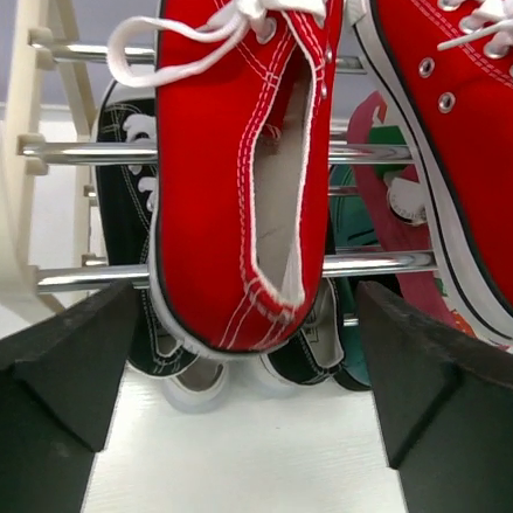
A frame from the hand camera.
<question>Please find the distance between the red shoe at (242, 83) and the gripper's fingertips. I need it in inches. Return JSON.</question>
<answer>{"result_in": 2.8}</answer>
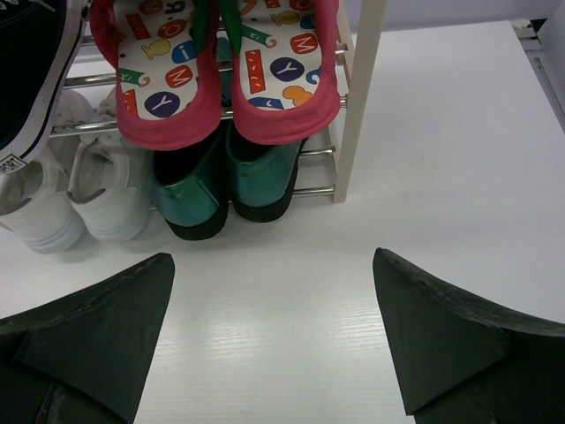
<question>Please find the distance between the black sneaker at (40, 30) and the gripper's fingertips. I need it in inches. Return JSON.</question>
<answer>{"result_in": 12.4}</answer>
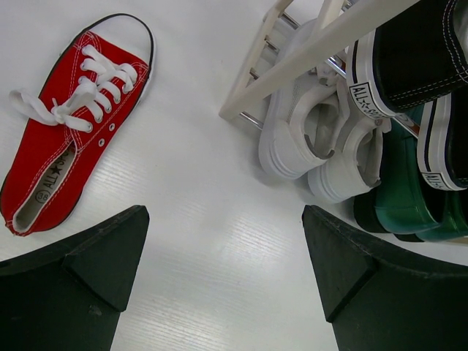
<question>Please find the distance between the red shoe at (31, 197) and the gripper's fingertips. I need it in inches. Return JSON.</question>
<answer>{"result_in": 7.5}</answer>
